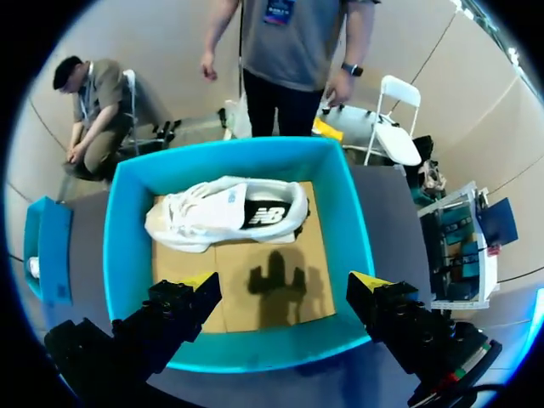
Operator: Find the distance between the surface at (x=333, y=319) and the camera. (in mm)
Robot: It's roughly 277 mm from the lens.
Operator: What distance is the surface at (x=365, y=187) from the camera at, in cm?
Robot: Around 42.1 cm.
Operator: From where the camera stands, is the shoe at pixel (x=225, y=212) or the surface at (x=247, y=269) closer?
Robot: The shoe at pixel (x=225, y=212).
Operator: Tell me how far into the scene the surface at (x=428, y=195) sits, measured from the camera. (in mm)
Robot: The surface at (x=428, y=195) sits about 1255 mm away.
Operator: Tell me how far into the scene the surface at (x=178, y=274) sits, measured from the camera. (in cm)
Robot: It's about 28.1 cm away.
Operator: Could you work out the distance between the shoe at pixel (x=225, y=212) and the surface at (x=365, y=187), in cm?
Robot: 35.3 cm
